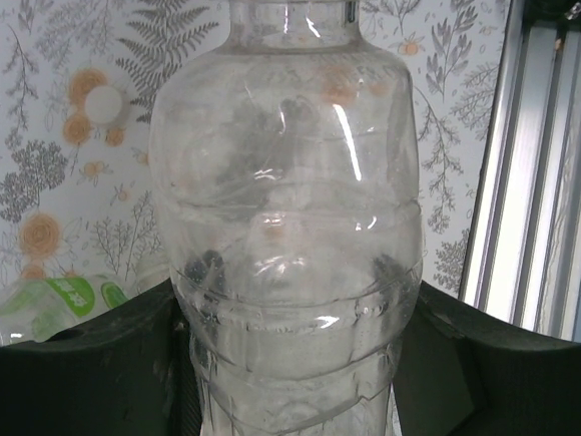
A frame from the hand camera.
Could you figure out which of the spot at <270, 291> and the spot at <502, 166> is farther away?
The spot at <502, 166>
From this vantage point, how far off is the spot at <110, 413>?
6.9 cm
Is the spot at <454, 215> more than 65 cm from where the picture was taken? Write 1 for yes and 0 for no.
0
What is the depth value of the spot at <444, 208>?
33.2 cm
